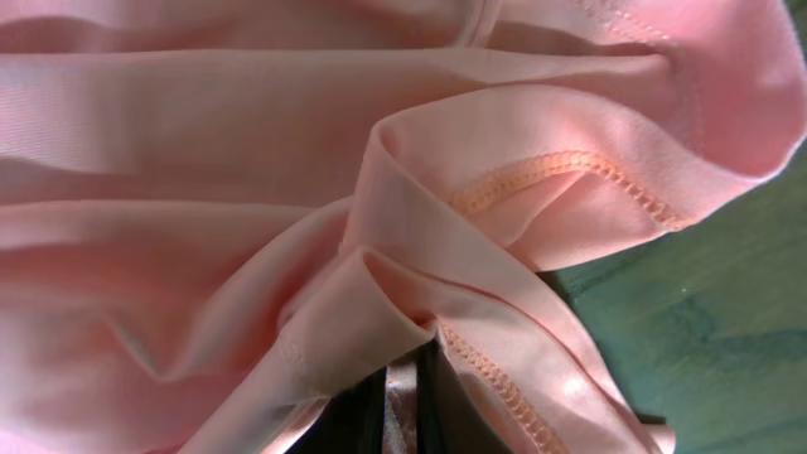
Operator: In which direction and by how much should the end effector translate sideways to align with the pink fabric near (x=304, y=172)? Round it.
Robot: 2 cm to the left
Operator: From this vantage point, how far off is the pink fabric near (x=304, y=172)? Round it.
Robot: 9 cm
